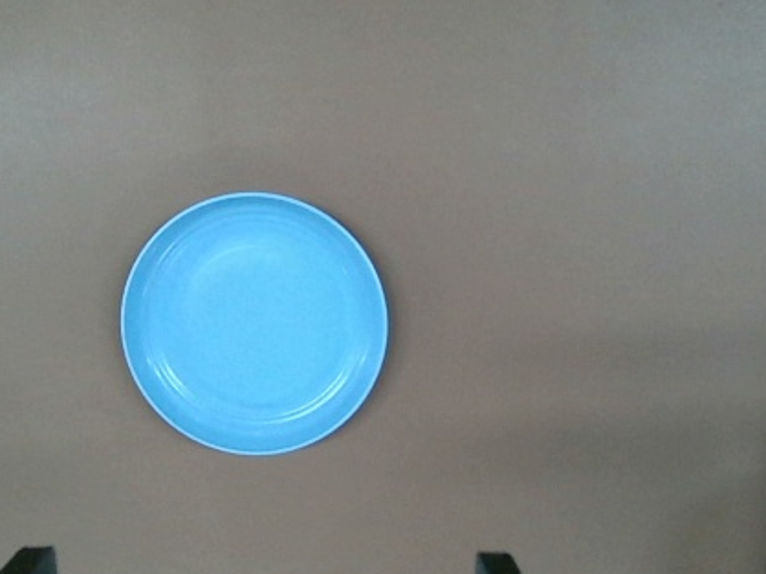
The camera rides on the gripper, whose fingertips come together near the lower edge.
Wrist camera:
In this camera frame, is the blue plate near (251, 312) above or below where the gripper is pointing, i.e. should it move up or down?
Up

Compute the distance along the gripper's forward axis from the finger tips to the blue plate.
15.3in

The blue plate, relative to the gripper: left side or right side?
Left

